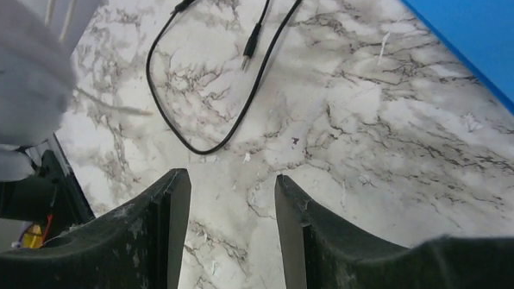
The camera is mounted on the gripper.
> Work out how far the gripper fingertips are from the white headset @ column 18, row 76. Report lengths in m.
0.094 m
